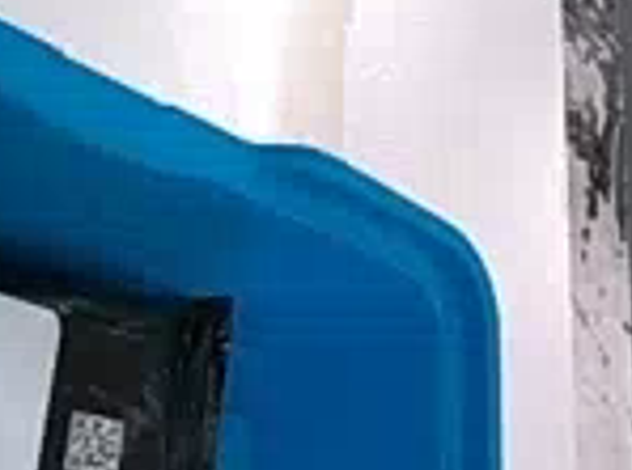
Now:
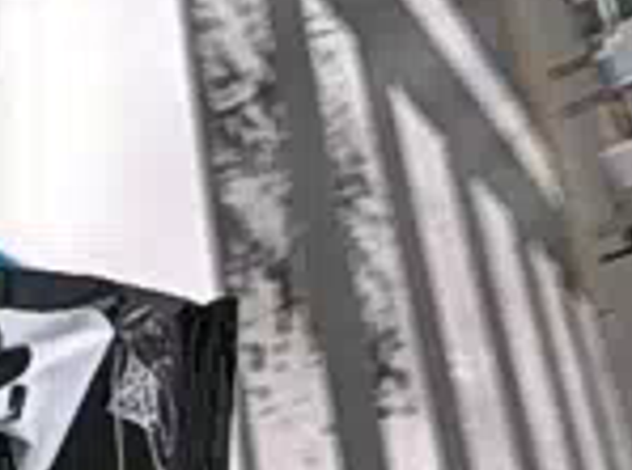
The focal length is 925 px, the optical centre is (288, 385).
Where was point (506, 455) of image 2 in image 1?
out of view
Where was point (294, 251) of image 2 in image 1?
[612, 126]
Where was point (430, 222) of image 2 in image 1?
out of view
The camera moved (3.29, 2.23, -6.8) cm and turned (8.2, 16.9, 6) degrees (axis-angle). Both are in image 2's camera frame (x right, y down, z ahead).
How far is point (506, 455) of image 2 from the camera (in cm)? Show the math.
Match in image 1: out of view, so can't triangulate
Depth ≈ 366.4 cm
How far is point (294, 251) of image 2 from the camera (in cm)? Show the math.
Match in image 1: (612, 126)
Lens distortion: small
Without the rotation = (612, 126) rotated by (-8.2, -16.9, -6) degrees = (302, 258)
Shift in x = 302 - 294 = 8 px, too small to triangulate
Depth ≈ 251.0 cm
